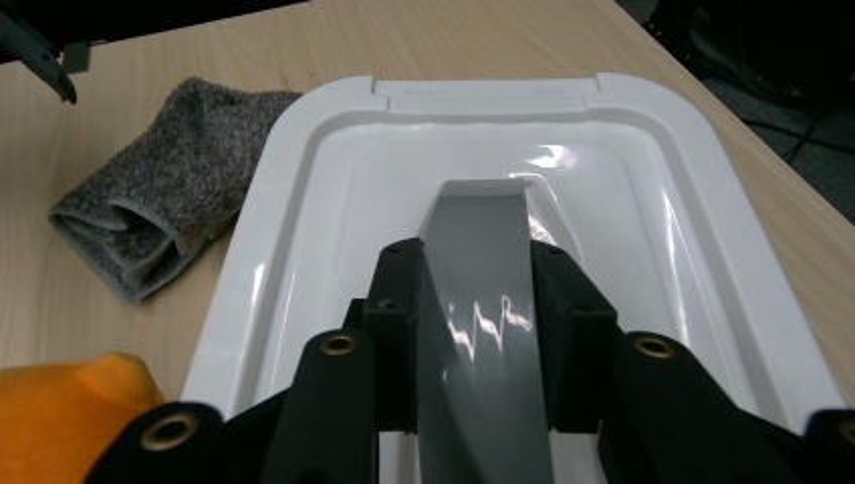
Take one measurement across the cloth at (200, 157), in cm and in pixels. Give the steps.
Real span ≈ 17.4 cm
Edges: (89, 265), (269, 91)
Apparent span = sqrt((269 - 89)^2 + (265 - 91)^2) = 250 px
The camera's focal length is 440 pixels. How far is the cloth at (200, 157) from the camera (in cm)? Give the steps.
Distance from the camera = focal length * real span / apparent span = 440 * 17.4 / 250 = 30.6 cm
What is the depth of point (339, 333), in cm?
7.1
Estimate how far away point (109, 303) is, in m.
0.276
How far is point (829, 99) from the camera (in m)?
1.262
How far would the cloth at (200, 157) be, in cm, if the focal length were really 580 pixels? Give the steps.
Distance from the camera = focal length * real span / apparent span = 580 * 17.4 / 250 = 40.4 cm
